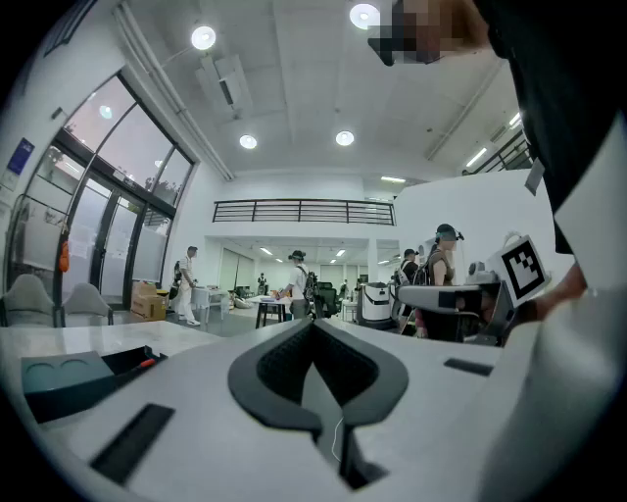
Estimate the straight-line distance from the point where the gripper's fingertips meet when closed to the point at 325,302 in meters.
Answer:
3.318

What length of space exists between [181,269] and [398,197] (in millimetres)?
6191

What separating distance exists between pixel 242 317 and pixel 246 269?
3.519 meters

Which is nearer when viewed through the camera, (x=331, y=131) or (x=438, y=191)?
(x=438, y=191)

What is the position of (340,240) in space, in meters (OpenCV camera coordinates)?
(0.880, -0.274, 4.584)

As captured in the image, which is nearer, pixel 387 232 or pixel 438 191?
pixel 438 191

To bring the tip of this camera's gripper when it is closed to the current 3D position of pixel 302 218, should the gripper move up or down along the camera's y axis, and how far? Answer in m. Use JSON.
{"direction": "up", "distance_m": 1.052}

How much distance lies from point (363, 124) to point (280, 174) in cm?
340.0

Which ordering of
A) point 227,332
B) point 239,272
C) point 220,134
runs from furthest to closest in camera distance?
point 239,272
point 220,134
point 227,332

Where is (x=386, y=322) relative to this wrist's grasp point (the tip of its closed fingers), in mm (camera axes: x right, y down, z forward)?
(1692, 1618, 2885)

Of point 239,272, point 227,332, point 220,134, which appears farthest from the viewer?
point 239,272

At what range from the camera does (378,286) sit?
3.237 meters

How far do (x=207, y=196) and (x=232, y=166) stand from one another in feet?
5.610

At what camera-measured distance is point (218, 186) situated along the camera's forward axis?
481.4cm

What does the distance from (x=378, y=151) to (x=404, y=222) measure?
308.1cm

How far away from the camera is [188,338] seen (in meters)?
0.621

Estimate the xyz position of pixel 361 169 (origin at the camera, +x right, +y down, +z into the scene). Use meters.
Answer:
(1.849, -2.997, 4.978)

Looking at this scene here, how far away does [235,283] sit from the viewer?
6.627 meters

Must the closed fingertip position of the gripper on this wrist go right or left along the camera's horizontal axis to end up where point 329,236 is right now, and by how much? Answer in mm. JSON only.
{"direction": "right", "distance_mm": 510}

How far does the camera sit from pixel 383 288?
10.523 ft

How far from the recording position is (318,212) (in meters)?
4.684

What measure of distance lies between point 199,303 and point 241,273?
13.702 ft

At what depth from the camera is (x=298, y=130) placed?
13.622 ft

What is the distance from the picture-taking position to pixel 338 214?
466.5 centimetres

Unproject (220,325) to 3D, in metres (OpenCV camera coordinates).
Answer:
(-2.167, 1.797, 2.965)

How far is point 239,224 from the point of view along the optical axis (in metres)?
4.518
